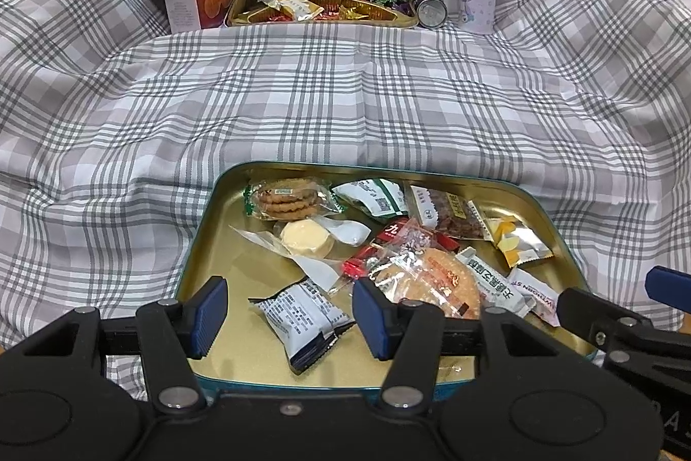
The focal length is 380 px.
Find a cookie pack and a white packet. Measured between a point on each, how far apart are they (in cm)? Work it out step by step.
Cookie pack: pixel (286, 197), depth: about 30.7 cm
White packet: pixel (307, 318), depth: about 23.5 cm
Gap in the image plane: about 7.9 cm
Depth gap = 30.7 - 23.5 = 7.2 cm
Straight-line distance = sqrt(gap in the image plane^2 + depth gap^2) = sqrt(7.9^2 + 7.2^2) = 10.7 cm
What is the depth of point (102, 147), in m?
0.376
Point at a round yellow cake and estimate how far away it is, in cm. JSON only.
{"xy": [307, 236], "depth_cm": 29.2}
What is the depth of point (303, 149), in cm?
35.2
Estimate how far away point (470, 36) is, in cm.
52.9
